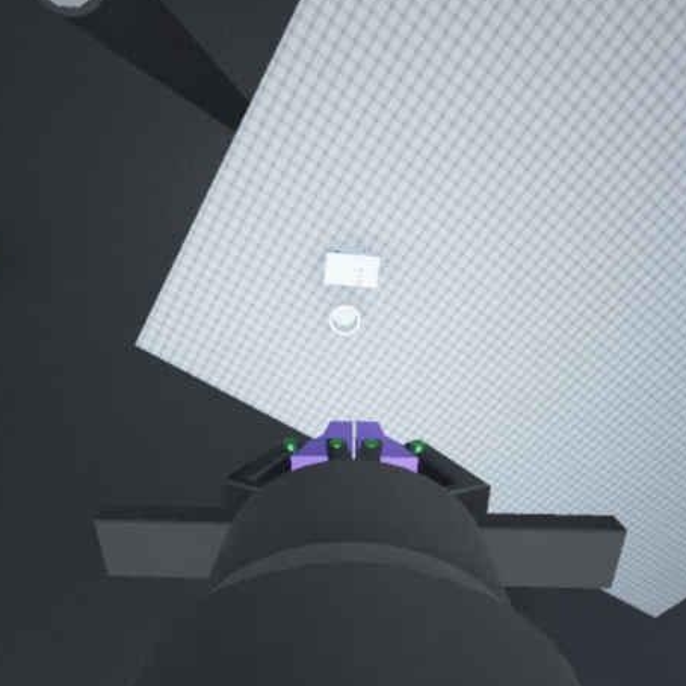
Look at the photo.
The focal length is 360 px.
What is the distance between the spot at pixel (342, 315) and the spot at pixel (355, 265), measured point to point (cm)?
12
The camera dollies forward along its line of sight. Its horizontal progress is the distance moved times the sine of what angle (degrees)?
22
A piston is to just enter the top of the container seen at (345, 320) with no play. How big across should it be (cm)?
4
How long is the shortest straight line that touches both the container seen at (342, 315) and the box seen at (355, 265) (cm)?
4
